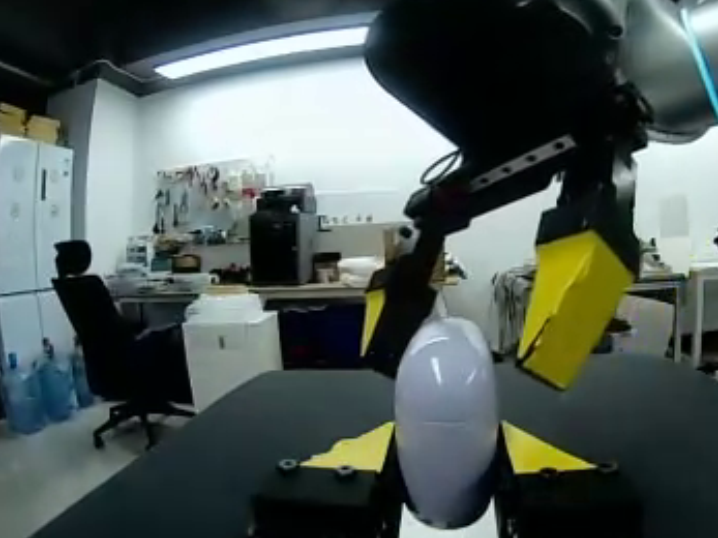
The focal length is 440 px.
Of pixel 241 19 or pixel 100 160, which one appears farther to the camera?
pixel 100 160

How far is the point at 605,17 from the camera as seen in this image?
0.593 feet

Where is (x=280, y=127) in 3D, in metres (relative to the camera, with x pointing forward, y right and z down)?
(3.302, -0.654, -1.100)

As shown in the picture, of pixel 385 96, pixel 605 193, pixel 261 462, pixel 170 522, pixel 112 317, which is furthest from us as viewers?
pixel 385 96

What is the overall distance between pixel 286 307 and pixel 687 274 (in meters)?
2.583

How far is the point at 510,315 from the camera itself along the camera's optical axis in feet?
8.771

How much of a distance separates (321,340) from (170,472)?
8.271 ft

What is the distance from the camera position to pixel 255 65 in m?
3.370

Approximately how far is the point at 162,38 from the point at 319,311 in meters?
2.649

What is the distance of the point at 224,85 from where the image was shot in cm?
343.3

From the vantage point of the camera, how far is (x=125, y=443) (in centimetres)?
205.4

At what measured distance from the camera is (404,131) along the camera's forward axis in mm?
3095

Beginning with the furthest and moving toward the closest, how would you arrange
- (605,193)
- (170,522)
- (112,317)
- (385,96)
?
(385,96), (112,317), (170,522), (605,193)

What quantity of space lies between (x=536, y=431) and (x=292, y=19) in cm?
331.8

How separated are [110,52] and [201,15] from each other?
0.971m

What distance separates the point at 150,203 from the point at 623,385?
3876mm

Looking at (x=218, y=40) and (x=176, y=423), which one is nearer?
(x=176, y=423)

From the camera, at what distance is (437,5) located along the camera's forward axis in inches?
5.74

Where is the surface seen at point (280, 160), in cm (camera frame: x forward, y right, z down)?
(329.2, -63.0, -82.7)

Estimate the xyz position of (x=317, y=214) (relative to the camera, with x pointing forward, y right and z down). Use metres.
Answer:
(3.182, -0.309, -0.396)

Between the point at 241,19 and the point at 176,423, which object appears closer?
the point at 176,423

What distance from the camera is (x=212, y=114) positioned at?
3.446m

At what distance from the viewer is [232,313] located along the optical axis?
7.405 feet
